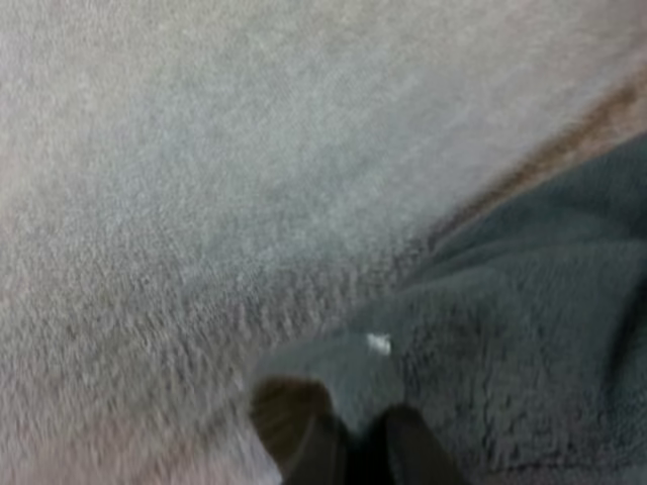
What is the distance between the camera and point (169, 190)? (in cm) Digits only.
32.9
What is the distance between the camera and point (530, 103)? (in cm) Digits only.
34.2
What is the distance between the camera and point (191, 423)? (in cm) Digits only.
31.7
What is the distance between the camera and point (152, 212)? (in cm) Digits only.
32.8
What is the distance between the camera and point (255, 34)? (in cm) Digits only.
33.7
